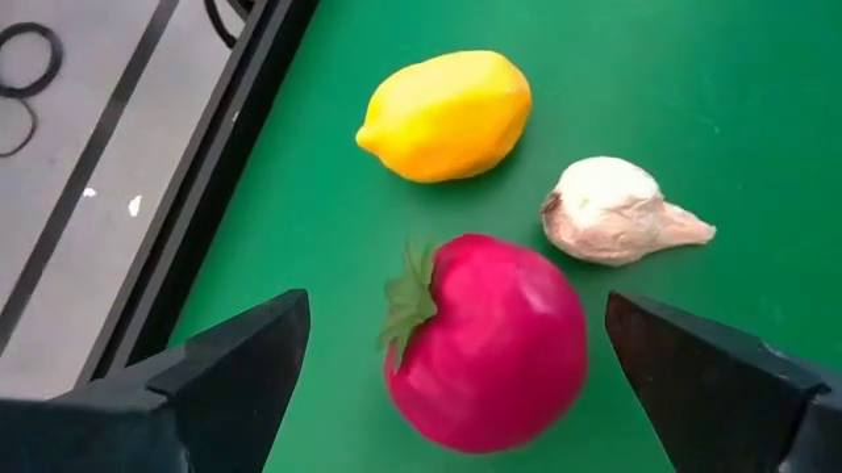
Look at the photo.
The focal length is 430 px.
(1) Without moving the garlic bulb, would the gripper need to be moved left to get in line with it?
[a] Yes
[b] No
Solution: [b]
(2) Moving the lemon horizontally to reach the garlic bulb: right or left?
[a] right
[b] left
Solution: [a]
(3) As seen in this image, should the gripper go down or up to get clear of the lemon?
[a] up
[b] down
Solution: [b]
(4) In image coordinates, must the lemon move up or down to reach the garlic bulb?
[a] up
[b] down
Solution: [b]
